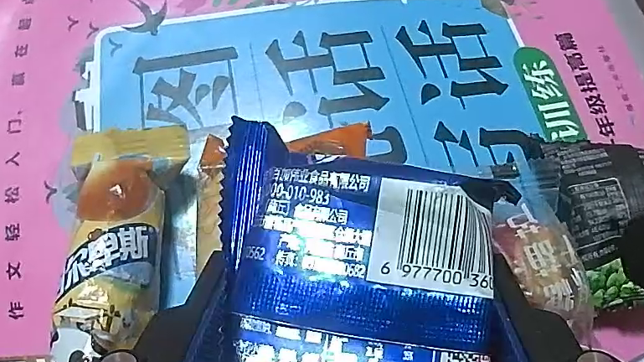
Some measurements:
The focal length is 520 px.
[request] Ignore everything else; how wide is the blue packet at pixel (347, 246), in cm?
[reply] Roughly 3.6 cm
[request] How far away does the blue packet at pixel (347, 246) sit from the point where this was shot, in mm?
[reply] Roughly 101 mm
